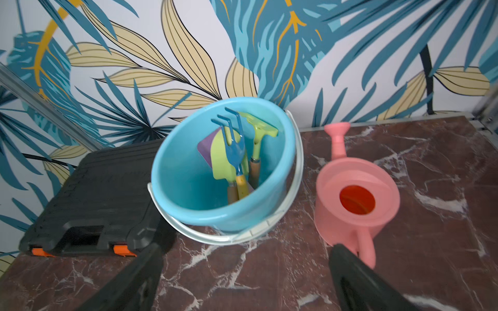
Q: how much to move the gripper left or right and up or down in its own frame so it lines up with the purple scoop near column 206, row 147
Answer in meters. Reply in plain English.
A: To center the purple scoop near column 206, row 147 on the tool axis, the gripper moves 0.078 meters left and 0.058 meters down.
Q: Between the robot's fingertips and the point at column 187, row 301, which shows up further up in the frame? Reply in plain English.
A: The robot's fingertips are further up in the frame.
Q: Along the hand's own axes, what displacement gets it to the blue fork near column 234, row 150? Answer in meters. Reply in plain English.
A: The fingertips will meet the blue fork near column 234, row 150 after a gripper-frame move of 0.022 meters left, 0.052 meters down and 0.226 meters forward.
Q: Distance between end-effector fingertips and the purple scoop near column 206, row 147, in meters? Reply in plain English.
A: The separation between the fingertips and the purple scoop near column 206, row 147 measures 0.273 meters.
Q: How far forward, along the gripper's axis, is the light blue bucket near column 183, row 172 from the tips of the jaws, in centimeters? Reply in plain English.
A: The forward offset of the light blue bucket near column 183, row 172 from the gripper's fingertips along the gripper's pointing direction is 20.0 centimeters.
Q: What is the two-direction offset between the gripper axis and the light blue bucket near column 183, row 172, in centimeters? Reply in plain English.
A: The sideways and vertical offset from the gripper's axis to the light blue bucket near column 183, row 172 is 11.1 centimeters left and 8.1 centimeters down.
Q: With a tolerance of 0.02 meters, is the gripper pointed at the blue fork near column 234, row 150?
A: no
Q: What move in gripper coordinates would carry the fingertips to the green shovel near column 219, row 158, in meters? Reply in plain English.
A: The TCP reaches the green shovel near column 219, row 158 after a tool-frame translation of 0.051 meters left, 0.074 meters down and 0.240 meters forward.
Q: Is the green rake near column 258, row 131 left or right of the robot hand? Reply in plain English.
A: The side of the gripper that the green rake near column 258, row 131 is on is the right.
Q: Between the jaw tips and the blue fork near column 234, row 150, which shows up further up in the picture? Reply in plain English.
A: The blue fork near column 234, row 150 is further up in the picture.
